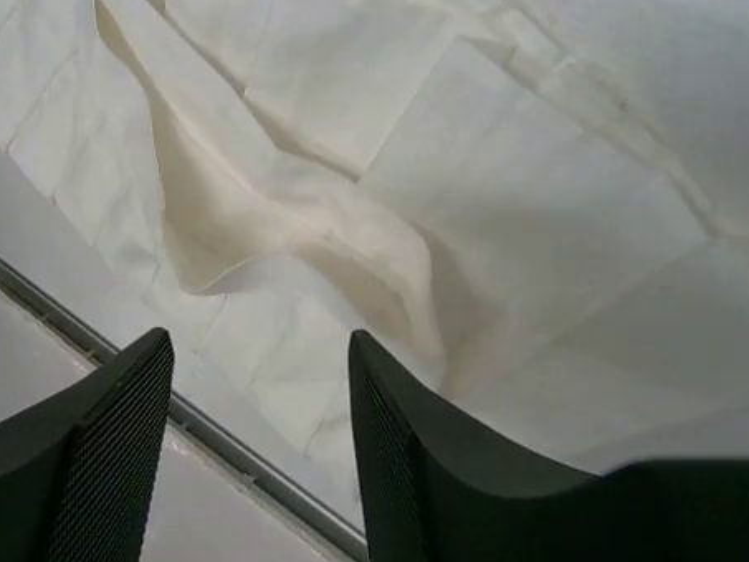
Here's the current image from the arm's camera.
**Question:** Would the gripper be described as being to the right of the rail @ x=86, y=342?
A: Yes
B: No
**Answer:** A: Yes

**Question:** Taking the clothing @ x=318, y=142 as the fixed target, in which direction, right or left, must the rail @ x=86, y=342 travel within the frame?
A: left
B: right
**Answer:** B: right

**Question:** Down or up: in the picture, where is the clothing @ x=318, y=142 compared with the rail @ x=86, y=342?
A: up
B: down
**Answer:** A: up

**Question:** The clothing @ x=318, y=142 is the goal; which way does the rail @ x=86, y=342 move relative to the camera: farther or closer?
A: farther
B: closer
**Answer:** B: closer

